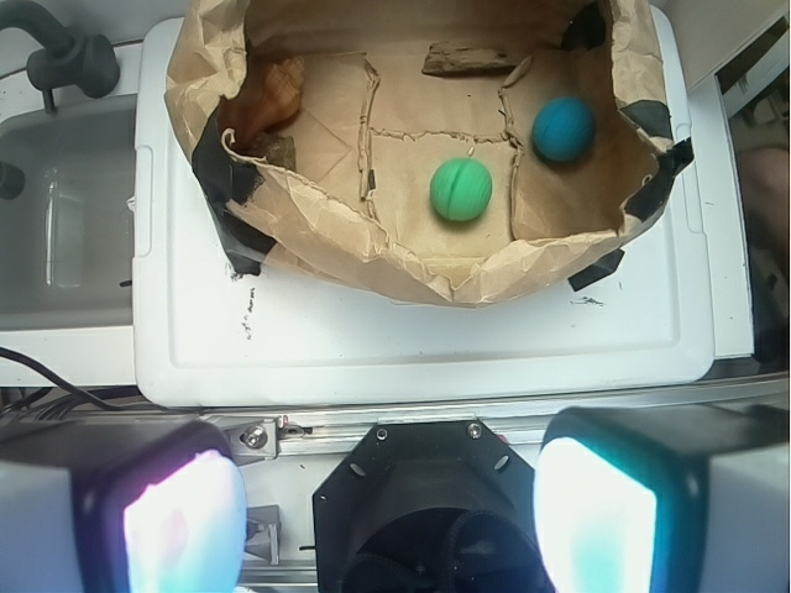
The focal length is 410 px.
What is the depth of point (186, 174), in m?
0.294
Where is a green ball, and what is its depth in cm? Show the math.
Pixel: (462, 179)
Edges: (461, 158), (461, 221)
Size in the image = 221 − 158 = 63 px
True size ≈ 4.0 cm
Distance from the camera = focal length × true size / size in the image = 410 × 4.0 / 63 = 26.0 cm
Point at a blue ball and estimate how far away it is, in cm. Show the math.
Pixel: (564, 126)
Edges: (564, 98), (564, 161)
Size in the image = 161 − 98 = 63 px
True size ≈ 4.1 cm
Distance from the camera = focal length × true size / size in the image = 410 × 4.1 / 63 = 26.7 cm
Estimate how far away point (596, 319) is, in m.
0.281
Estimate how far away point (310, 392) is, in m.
0.281
